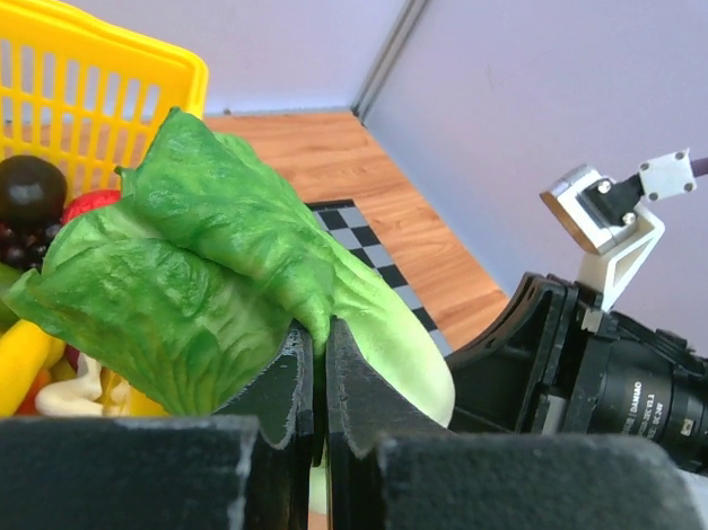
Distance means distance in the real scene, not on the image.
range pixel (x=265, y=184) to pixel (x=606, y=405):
18.1 centimetres.
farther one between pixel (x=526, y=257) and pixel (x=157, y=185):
Pixel (x=526, y=257).
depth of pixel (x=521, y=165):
80.8 centimetres.
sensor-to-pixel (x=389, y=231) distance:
77.1 centimetres.
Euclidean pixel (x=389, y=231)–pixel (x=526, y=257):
24.9 centimetres.
